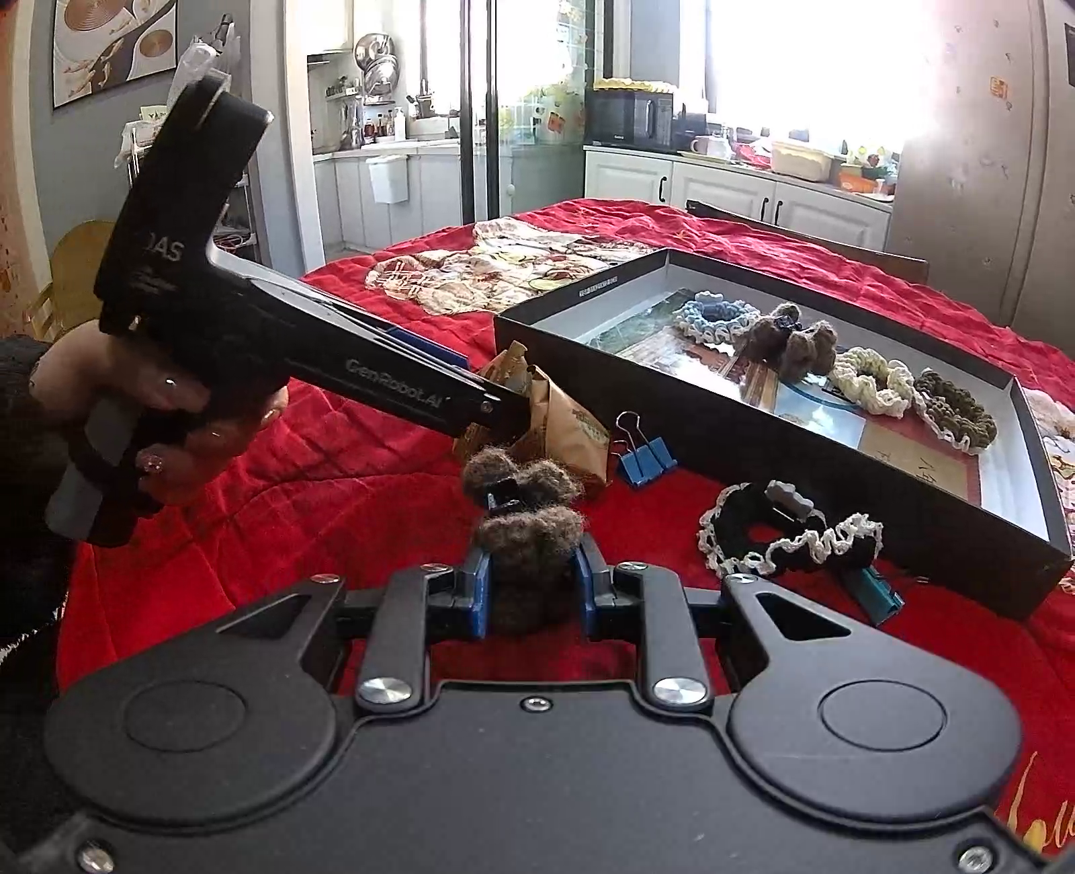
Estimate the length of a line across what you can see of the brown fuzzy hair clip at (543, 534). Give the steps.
Actual span ≈ 2.8 cm
Endpoints: (477, 546), (583, 527)
Apparent span = √((583 - 477)² + (546 - 527)²) = 108 px
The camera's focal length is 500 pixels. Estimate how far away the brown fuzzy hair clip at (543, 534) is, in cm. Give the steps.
Distance from the camera = focal length · actual span / apparent span = 500 · 2.8 / 108 = 13.0 cm
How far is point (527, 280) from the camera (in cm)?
44.8
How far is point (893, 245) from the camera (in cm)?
108.0
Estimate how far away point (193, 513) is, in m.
0.195
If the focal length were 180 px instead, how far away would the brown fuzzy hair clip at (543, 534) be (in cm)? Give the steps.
Distance from the camera = focal length · actual span / apparent span = 180 · 2.8 / 108 = 4.7 cm
